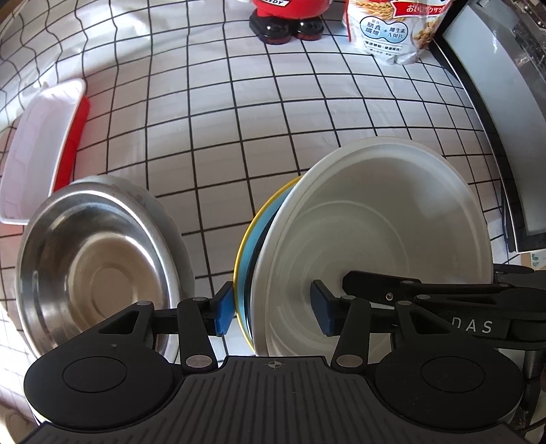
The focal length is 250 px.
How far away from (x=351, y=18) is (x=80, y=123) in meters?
0.329

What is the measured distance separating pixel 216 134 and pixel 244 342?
0.192 meters

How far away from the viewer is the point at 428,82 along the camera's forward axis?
0.272 meters

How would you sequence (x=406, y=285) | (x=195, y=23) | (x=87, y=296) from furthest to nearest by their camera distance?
(x=195, y=23) > (x=87, y=296) > (x=406, y=285)

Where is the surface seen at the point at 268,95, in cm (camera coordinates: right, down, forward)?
(-0.5, -13.6, 24.2)

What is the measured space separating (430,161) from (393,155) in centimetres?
2.1

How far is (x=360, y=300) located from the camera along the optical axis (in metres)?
0.099

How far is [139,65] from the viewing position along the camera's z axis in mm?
238

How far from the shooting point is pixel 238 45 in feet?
0.824

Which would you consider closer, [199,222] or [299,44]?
[199,222]

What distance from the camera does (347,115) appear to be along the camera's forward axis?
0.808 ft

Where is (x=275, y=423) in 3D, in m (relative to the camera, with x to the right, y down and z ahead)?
(0.000, 0.040, 0.040)

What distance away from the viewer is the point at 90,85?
0.751 feet

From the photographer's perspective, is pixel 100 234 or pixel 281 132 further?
pixel 281 132

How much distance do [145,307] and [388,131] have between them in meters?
0.275

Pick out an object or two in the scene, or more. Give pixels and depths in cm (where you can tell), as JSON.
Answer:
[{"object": "white bowl", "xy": [375, 231], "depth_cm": 15.9}, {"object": "black-framed appliance", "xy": [494, 120]}, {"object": "cereal bag", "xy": [393, 31], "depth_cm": 20.5}, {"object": "yellow plate", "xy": [243, 245]}, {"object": "steel bowl", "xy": [96, 270], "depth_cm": 19.3}]

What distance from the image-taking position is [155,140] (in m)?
0.225

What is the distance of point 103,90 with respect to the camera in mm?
229
